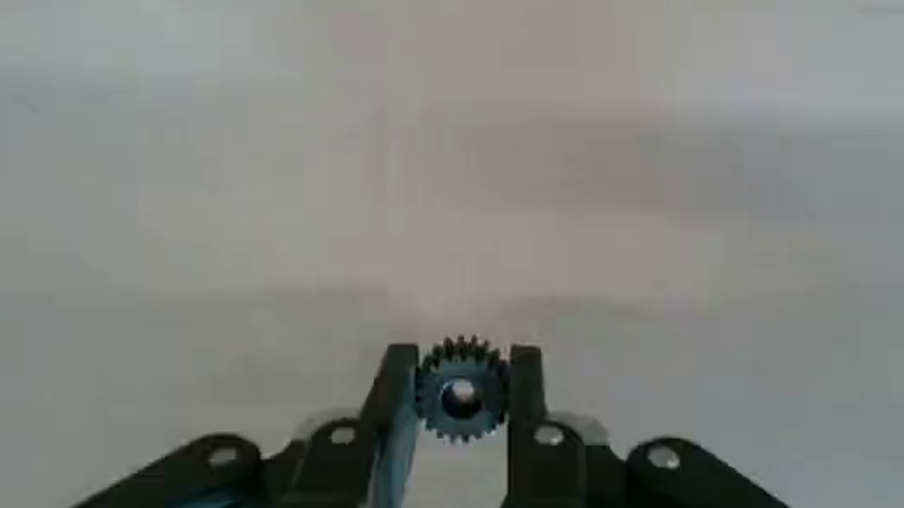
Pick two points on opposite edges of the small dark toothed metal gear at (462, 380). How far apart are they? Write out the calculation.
True size: about 2.2 cm
Edge pixels: (462, 336), (462, 441)
Size in the image = 441 - 336 = 105 px
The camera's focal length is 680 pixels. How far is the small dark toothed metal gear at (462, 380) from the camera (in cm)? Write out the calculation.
Distance from the camera = focal length * true size / size in the image = 680 * 2.2 / 105 = 14.2 cm
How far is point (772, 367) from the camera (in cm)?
23.0
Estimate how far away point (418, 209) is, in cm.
21.8
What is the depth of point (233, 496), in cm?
9.9
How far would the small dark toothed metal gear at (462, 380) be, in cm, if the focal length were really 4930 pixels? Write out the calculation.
Distance from the camera = focal length * true size / size in the image = 4930 * 2.2 / 105 = 103.3 cm
